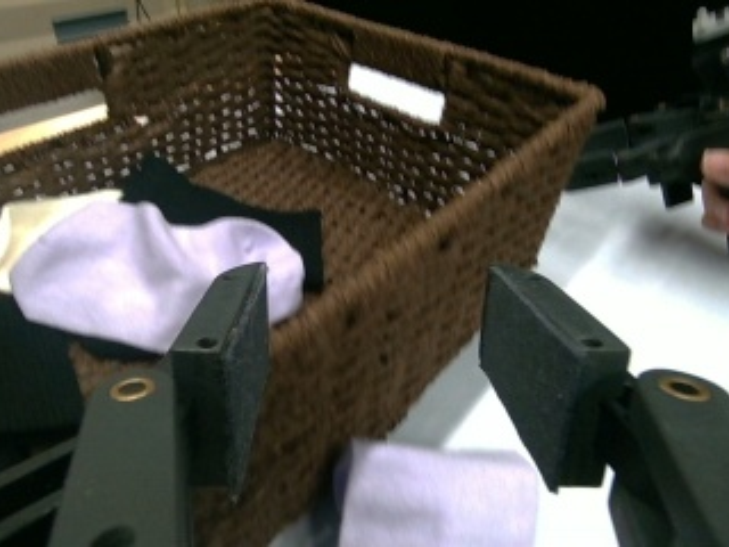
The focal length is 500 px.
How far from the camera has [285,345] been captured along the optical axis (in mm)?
126

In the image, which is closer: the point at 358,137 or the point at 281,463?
the point at 281,463

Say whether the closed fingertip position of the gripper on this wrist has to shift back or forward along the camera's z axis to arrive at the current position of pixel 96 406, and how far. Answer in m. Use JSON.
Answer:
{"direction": "back", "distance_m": 0.053}

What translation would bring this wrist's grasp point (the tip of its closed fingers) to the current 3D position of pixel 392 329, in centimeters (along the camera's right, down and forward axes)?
(0.9, 1.3, 6.7)

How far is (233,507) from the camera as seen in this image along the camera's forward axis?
15.2 centimetres

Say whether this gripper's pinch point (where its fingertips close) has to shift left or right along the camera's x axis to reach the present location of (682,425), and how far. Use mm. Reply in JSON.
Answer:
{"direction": "right", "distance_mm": 37}

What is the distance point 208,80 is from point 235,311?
33.5 centimetres

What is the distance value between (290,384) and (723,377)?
0.928 ft

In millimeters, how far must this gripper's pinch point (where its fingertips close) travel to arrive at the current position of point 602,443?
55

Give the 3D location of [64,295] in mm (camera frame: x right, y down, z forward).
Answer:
(-156, 11, 246)

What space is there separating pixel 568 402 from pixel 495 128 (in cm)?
27.3

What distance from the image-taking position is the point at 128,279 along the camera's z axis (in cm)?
26.2

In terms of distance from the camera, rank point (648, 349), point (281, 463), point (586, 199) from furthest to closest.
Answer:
1. point (586, 199)
2. point (648, 349)
3. point (281, 463)

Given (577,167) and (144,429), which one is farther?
(577,167)

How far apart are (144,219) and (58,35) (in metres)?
1.370

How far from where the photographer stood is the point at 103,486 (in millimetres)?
49

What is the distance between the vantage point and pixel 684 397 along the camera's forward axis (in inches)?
2.61

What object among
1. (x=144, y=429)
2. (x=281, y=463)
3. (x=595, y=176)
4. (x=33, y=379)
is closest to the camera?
(x=144, y=429)

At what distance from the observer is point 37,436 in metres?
0.198

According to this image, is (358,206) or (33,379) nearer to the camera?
(33,379)

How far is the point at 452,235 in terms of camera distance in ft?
0.596

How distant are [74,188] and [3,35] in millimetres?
1244

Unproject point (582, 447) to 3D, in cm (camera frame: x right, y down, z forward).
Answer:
(3.2, 2.6, 7.5)

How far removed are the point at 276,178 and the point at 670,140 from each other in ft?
0.895

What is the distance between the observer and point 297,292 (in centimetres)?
27.9

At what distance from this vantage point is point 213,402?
7.0 centimetres

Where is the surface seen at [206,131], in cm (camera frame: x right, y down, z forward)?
(-12.4, -11.2, 37.9)
